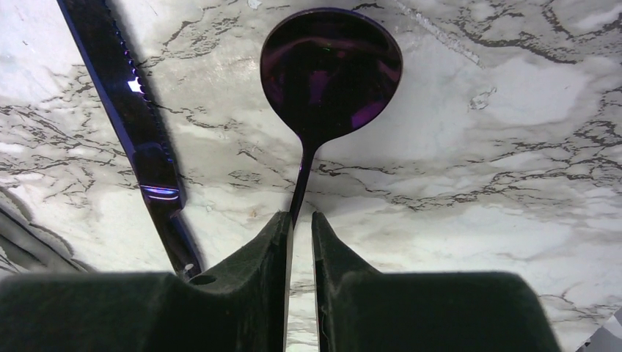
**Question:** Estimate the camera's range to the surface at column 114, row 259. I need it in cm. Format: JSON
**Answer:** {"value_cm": 20.4}

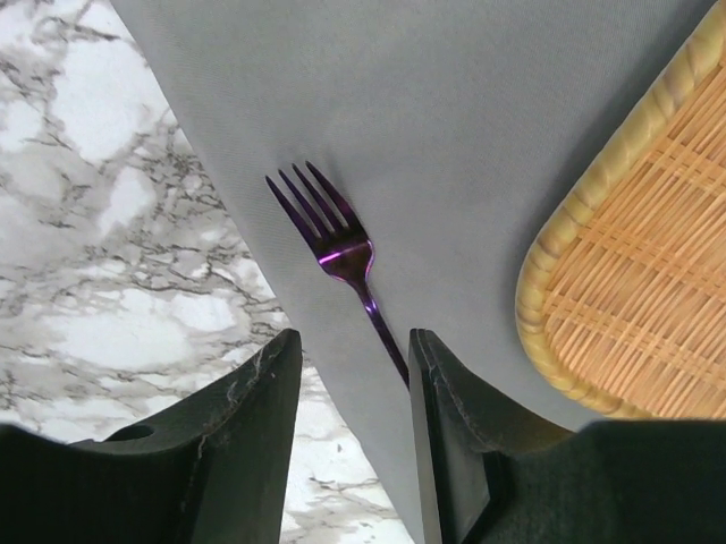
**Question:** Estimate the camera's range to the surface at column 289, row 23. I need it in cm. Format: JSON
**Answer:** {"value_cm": 16.9}

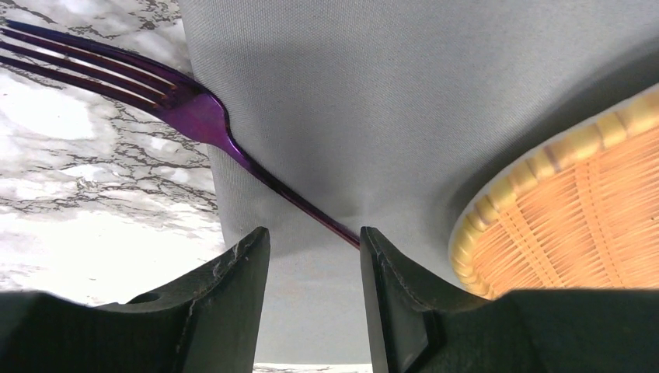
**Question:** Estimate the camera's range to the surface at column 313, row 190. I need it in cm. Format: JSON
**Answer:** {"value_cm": 15.0}

